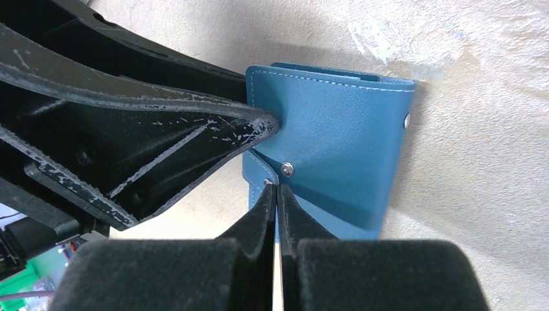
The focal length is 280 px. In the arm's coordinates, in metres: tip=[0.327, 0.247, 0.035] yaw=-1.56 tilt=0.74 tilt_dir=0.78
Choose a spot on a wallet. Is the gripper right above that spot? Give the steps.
Wallet: pixel (340, 109)
Going straight down, the gripper lands at: (299, 172)
Error right in the picture ≈ 0.030 m
Error up in the picture ≈ 0.045 m
Picture right, in the arm's axes = (cos(yaw), sin(yaw)) = (cos(-1.56), sin(-1.56)) = (0.011, -1.000)
Picture up, in the arm's axes = (-sin(yaw), cos(yaw)) = (1.000, 0.011)
Move = error right × picture right + error up × picture up = 0.030 × (0.011, -1.000) + 0.045 × (1.000, 0.011) = (0.045, -0.030) m
Goal = tip + move = (0.327, 0.247) + (0.045, -0.030) = (0.372, 0.217) m
Distance to move = √(0.045² + (-0.030)²) = 0.054 m
Lined up (within 0.02 m)? 0.054 ≥ 0.02, so no
